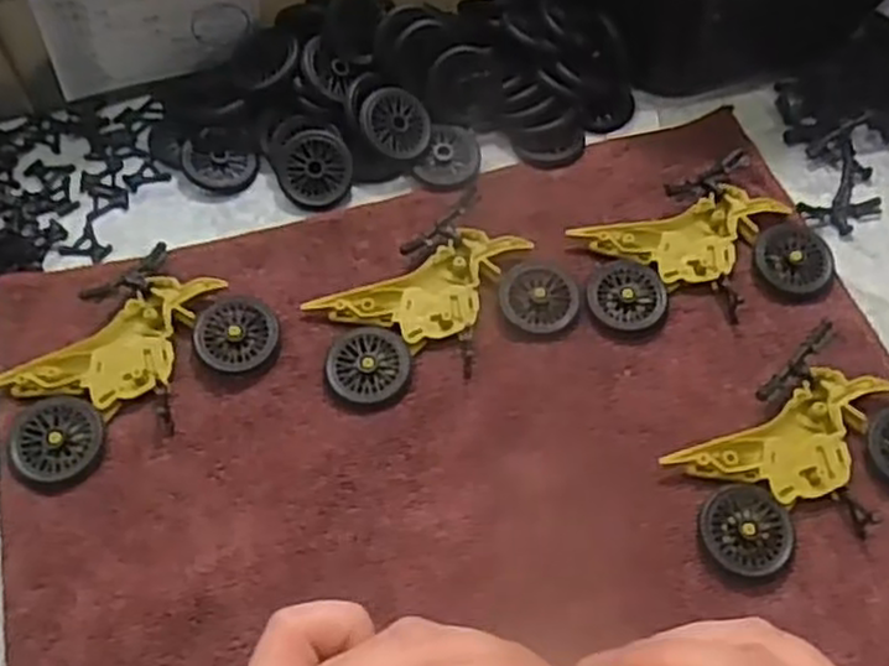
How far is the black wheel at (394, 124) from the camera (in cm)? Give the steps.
Endpoints: (394, 86), (394, 159)
Real size ≈ 3.7 cm
Size in pixels = 159 − 86 = 73 px
Focal length ≈ 900 px
Distance = focal length × real size / size in pixels = 900 × 3.7 / 73 = 45.6 cm
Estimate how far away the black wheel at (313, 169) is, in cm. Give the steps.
Endpoints: (313, 128), (313, 211)
Real size ≈ 4.1 cm
Size in pixels = 211 − 128 = 83 px
Distance = focal length × real size / size in pixels = 900 × 4.1 / 83 = 44.5 cm
